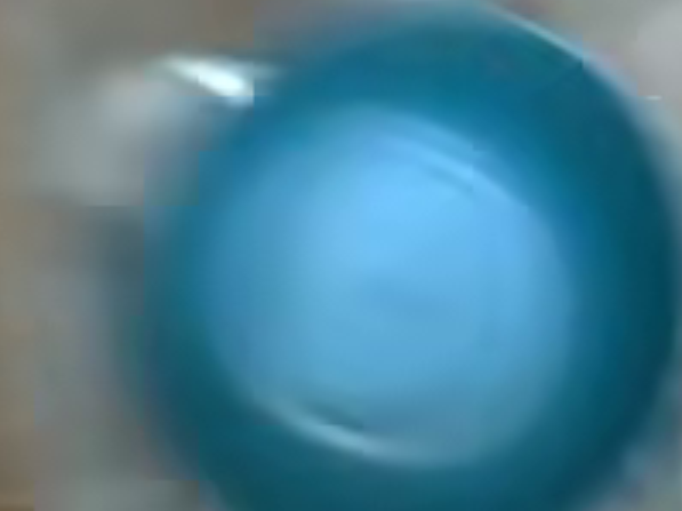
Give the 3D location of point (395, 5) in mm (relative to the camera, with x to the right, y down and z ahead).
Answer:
(19, -92, 417)

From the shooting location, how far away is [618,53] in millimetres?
420

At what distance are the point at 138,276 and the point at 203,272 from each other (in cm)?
2.6

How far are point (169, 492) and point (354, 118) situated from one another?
15.0 centimetres

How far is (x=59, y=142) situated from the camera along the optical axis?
0.408m

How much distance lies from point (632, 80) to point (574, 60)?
97mm

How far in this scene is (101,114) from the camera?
0.409 m

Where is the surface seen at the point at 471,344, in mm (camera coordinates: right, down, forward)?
(43, 30, 380)

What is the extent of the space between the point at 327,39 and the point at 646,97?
0.136 m

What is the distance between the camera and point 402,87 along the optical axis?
1.199 feet

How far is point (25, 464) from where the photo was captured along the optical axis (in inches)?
15.69

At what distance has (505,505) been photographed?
335 millimetres

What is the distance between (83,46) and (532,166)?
17.1 centimetres

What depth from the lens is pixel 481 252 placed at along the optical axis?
0.381 metres

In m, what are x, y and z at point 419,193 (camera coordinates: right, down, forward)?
(0.026, -0.021, 0.381)

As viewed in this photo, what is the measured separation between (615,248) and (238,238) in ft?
0.398

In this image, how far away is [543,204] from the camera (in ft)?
1.226

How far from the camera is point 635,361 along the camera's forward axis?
33.5 centimetres
